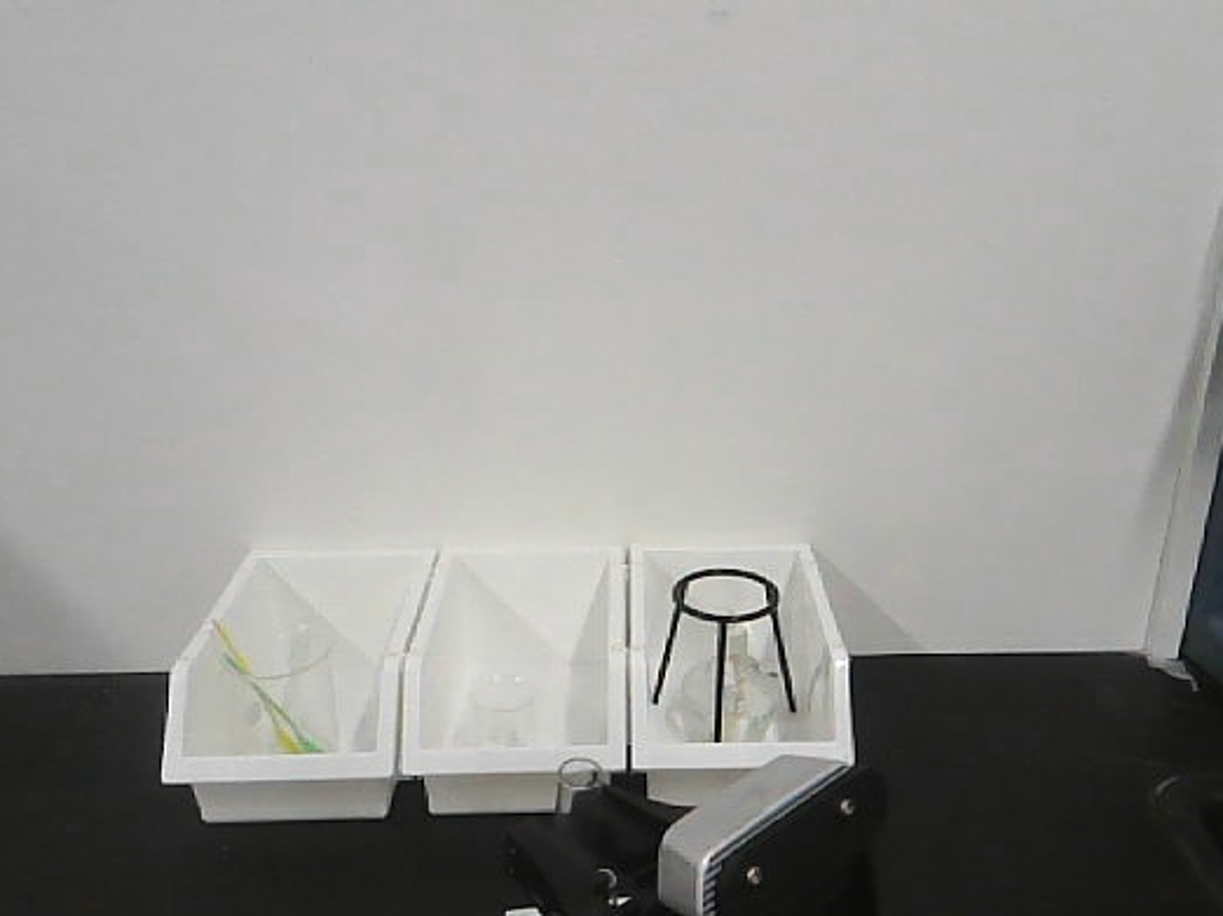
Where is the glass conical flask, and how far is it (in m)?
(750, 706), 0.905 m
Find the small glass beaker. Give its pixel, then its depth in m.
(504, 703), 0.945 m
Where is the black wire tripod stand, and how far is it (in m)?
(769, 610), 0.988 m
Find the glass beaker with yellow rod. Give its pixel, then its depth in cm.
(291, 668), 98.9 cm
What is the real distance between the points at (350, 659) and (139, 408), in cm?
26.6
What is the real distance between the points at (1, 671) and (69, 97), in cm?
48.4
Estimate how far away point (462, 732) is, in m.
0.92
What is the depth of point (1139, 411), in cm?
95.8
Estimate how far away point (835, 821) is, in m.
0.35
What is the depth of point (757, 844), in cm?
33.2
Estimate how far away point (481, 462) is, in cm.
94.5
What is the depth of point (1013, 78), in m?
0.84
